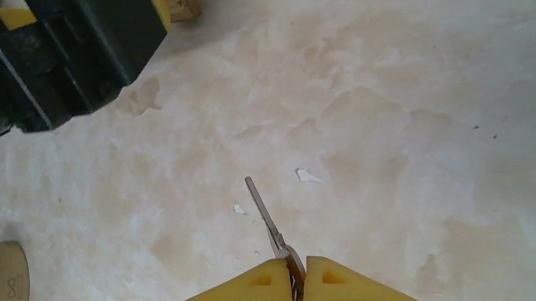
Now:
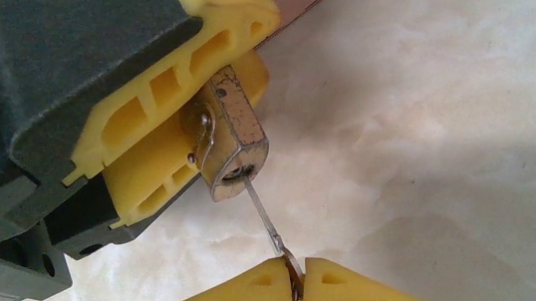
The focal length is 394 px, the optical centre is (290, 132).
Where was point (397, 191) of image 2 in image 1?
[340, 79]
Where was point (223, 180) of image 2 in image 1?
moved
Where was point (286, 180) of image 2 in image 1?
[277, 86]
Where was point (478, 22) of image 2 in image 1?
out of view
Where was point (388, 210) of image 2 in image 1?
[337, 90]
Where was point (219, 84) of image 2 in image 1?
moved
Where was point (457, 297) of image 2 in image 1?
[374, 125]
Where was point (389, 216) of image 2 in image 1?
[337, 93]
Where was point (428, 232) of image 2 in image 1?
[358, 96]
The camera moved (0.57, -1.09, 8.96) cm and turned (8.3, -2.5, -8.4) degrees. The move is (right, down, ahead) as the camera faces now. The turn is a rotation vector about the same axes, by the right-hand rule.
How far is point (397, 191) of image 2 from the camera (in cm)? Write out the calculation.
Match in image 1: (340, 79)
Lens distortion: small
Corrected for the turn = (340, 79) rotated by (-8.3, 2.5, 8.4) degrees = (360, 145)
Parallax in y = 145 - 191 = -46 px
Pixels from centre = 145 - 132 = 13 px
Depth = (focal length * move down - pixels from centre * move ahead) / parallax = (394 * (-1.09) - 13 * 8.96) / (-46) = (-429.46 - 116.48) / (-46) = -545.94 / (-46) = 11.9 cm
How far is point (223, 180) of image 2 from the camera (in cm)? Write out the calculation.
Match in image 1: it moved, so can't triangulate
Depth by eye ≈ 9.5 cm
